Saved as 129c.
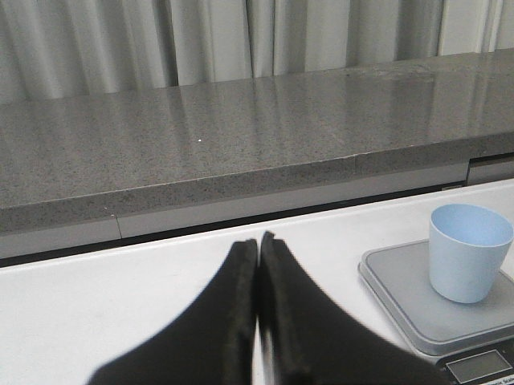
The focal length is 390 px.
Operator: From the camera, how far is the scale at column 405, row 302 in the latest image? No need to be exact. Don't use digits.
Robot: forty-two centimetres
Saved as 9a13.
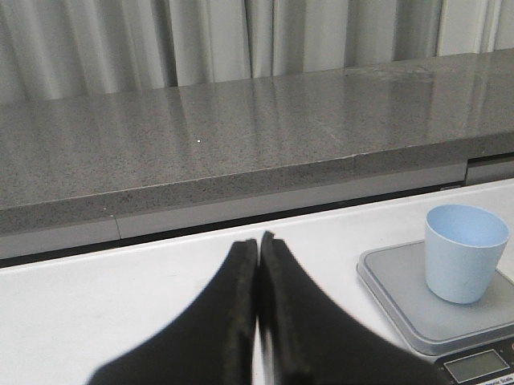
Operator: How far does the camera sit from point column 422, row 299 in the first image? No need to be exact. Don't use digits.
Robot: forty-two centimetres
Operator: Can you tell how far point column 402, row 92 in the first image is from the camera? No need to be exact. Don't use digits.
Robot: ninety centimetres
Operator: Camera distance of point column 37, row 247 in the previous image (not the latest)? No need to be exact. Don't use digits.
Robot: fifty-eight centimetres
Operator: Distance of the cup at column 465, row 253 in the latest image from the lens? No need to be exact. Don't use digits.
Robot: thirty-seven centimetres
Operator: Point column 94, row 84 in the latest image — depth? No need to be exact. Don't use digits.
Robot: one hundred eight centimetres
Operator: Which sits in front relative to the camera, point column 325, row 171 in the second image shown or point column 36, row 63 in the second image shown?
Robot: point column 325, row 171 in the second image shown
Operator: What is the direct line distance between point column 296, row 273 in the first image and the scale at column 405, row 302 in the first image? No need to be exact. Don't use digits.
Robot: thirty-seven centimetres
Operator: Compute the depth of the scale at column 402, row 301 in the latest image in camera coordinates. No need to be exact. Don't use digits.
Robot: forty-two centimetres
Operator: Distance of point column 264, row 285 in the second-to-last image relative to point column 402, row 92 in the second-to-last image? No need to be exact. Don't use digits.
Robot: eighty-nine centimetres
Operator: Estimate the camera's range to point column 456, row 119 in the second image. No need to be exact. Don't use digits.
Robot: seventy-three centimetres
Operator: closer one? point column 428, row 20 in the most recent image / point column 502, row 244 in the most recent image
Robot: point column 502, row 244 in the most recent image
